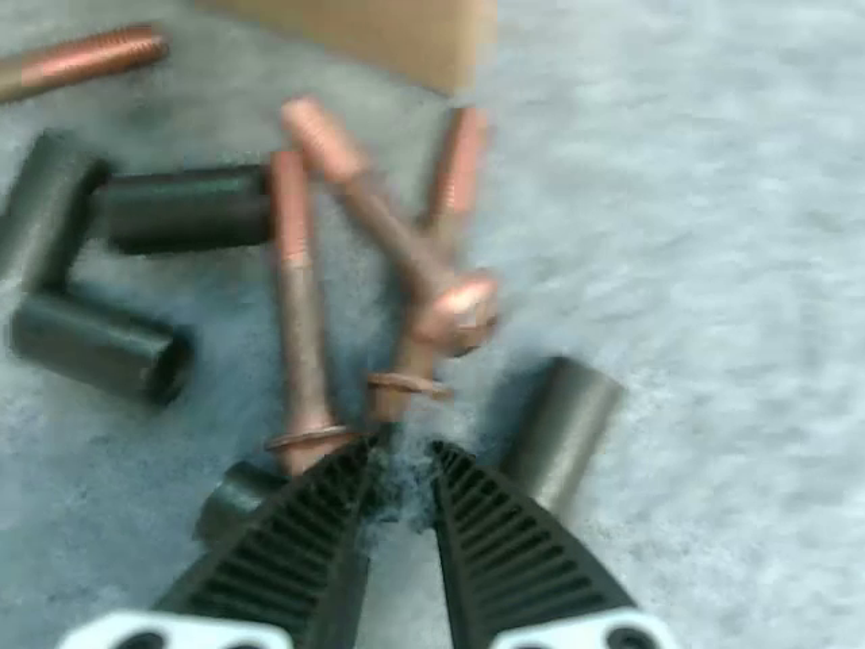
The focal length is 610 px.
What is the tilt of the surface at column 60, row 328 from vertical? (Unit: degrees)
79
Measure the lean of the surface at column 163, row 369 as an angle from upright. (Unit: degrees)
1
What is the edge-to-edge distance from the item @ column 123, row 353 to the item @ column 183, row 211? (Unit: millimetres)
12
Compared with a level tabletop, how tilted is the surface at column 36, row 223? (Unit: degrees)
25
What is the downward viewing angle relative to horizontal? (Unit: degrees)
81
